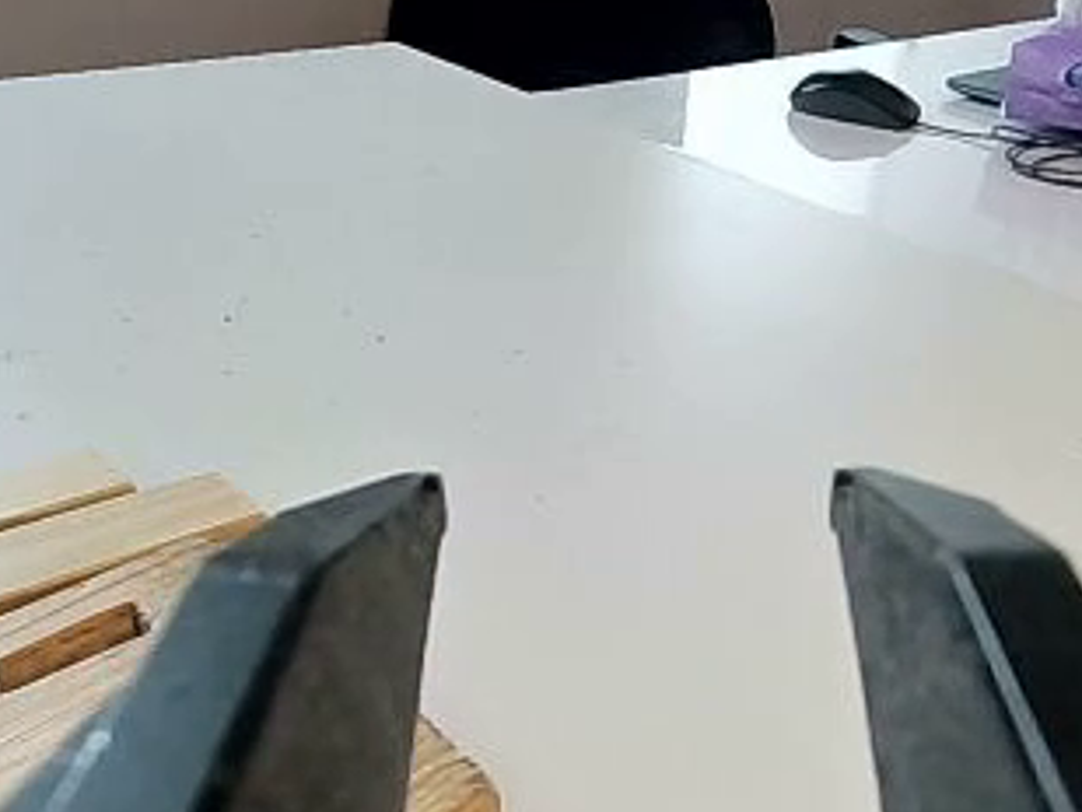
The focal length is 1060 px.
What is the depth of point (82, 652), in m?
0.270
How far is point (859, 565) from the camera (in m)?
0.095
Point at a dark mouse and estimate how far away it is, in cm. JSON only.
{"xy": [849, 96], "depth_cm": 80.9}
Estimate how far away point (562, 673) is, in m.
0.301
